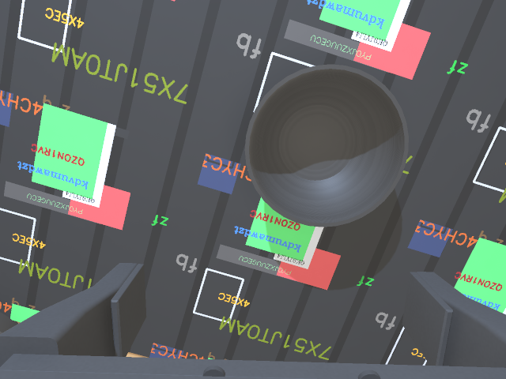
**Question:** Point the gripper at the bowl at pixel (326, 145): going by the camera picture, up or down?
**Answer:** Up, in its own frame.

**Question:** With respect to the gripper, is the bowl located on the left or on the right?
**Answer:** The bowl? right.

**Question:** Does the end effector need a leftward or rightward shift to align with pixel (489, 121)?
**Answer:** For pixel (489, 121), it's right.

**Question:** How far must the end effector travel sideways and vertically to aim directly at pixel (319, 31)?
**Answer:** Move 4.4 centimetres to the right and 12.8 centimetres up.

